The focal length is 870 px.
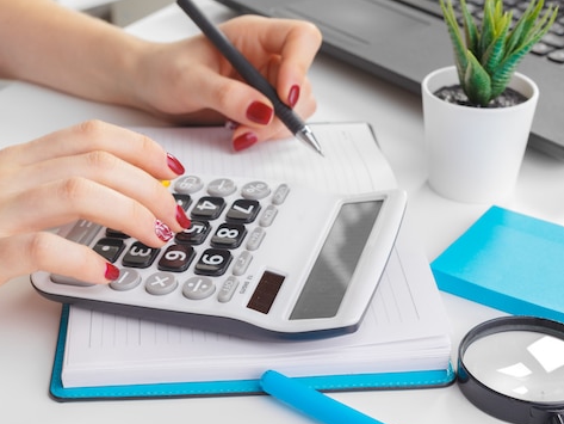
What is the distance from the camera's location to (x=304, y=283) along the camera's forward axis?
523 millimetres

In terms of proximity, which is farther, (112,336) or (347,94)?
(347,94)

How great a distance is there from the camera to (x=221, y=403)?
0.48 metres

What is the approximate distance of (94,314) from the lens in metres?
0.52

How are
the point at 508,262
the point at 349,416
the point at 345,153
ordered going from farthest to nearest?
1. the point at 345,153
2. the point at 508,262
3. the point at 349,416

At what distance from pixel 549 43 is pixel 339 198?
1.09 feet

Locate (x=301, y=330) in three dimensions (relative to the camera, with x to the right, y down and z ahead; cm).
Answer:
(1, 7, 49)

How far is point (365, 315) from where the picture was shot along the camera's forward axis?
1.68ft

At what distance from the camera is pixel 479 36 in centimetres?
65

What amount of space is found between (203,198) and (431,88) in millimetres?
211

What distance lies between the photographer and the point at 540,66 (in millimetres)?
779

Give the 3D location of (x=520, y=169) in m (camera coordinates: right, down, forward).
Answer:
(0.19, -0.03, 0.70)

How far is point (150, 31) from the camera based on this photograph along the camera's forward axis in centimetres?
94

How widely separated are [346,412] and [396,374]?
0.05 meters

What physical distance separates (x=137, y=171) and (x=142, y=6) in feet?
3.82

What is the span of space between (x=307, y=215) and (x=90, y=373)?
0.59 ft

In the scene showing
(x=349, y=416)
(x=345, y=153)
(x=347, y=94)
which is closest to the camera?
(x=349, y=416)

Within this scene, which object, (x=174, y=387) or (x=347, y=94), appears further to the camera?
(x=347, y=94)

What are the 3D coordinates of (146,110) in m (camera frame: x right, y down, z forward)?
(-0.12, -0.09, 0.79)

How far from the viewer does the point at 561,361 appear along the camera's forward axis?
49 cm

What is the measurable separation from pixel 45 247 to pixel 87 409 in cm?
10

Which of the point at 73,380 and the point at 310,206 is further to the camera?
the point at 310,206

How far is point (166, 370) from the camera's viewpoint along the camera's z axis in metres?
0.49
